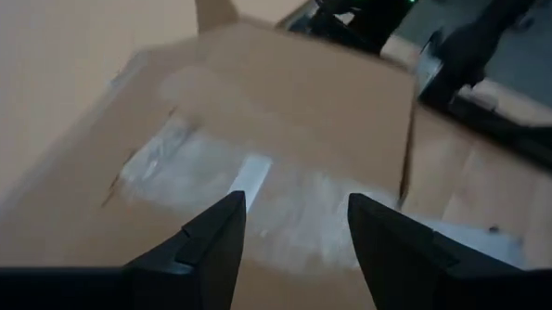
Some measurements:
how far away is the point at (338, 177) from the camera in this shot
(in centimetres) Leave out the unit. 21
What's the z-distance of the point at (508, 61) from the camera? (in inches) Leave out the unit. 82
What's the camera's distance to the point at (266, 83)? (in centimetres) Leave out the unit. 24
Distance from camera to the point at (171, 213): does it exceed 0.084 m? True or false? true
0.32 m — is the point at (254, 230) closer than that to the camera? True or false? true
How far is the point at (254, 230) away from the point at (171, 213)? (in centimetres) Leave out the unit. 5
